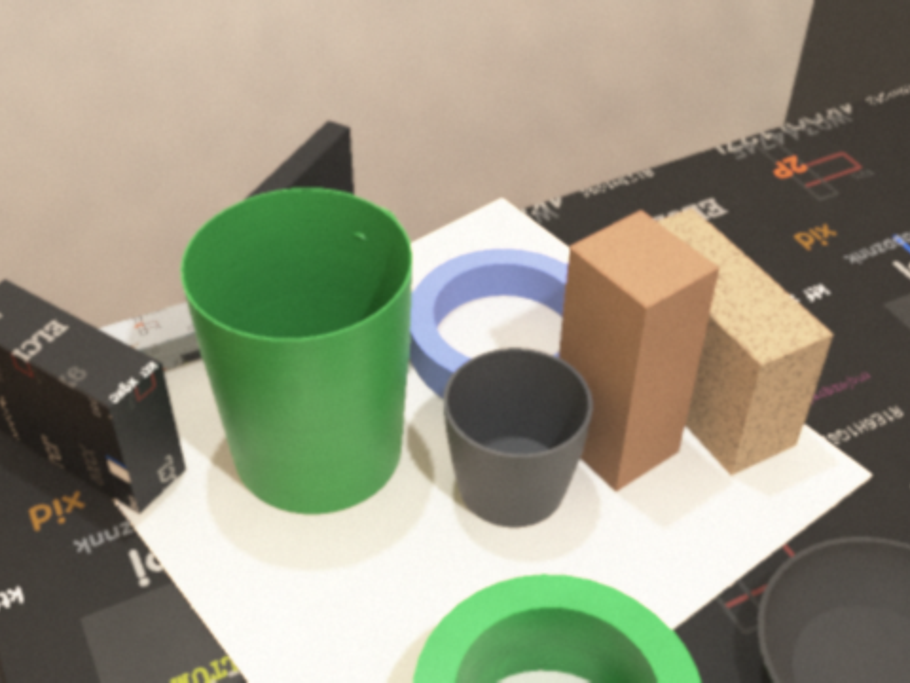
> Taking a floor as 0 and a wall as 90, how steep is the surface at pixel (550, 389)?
About 84°
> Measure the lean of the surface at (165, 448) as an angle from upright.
About 0°
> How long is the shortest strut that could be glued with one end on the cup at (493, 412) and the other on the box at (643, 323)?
About 3 mm
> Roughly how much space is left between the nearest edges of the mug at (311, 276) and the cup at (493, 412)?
About 18 mm
